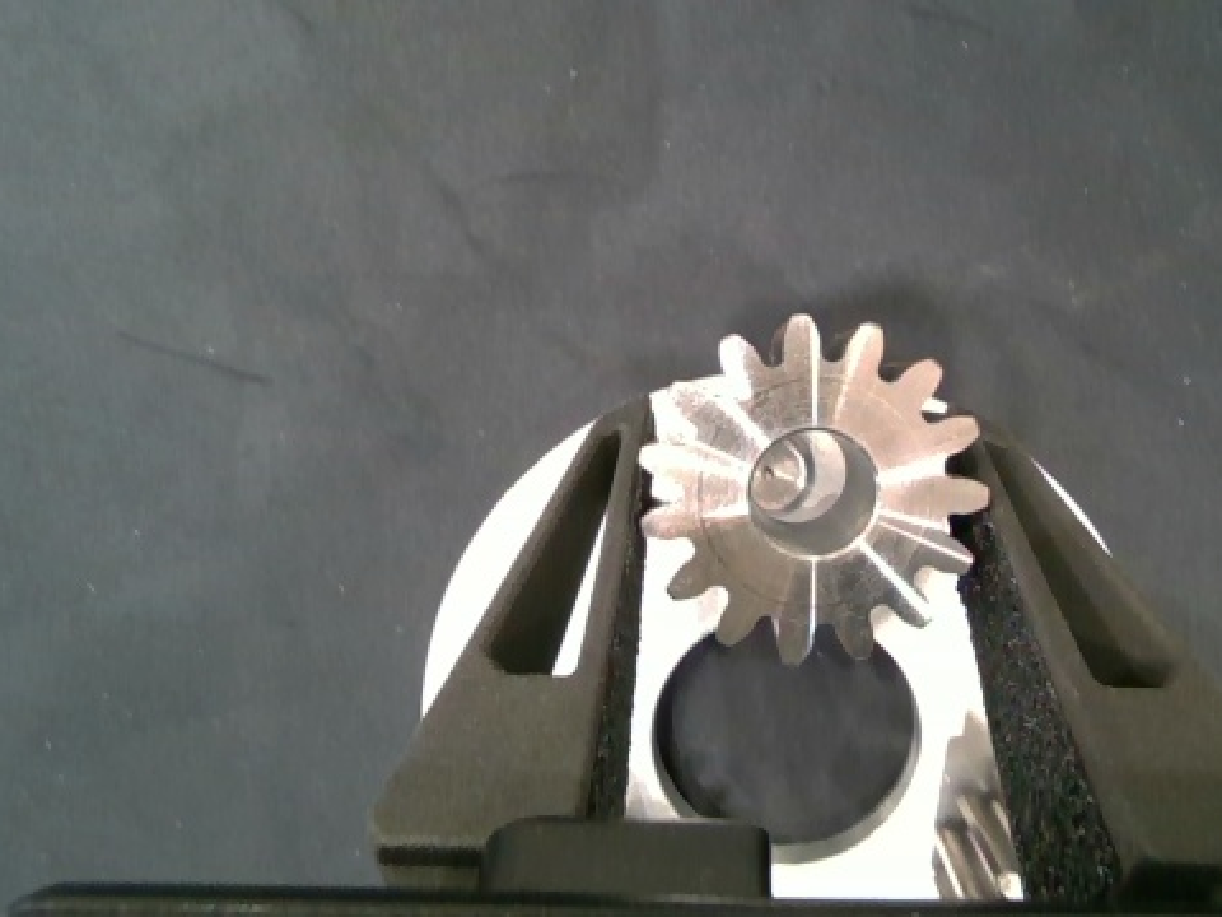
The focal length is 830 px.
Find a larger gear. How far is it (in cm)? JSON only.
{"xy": [808, 492], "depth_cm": 10.2}
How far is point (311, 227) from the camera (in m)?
0.154
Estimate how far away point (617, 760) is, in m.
0.080
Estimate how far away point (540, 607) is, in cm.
8.7
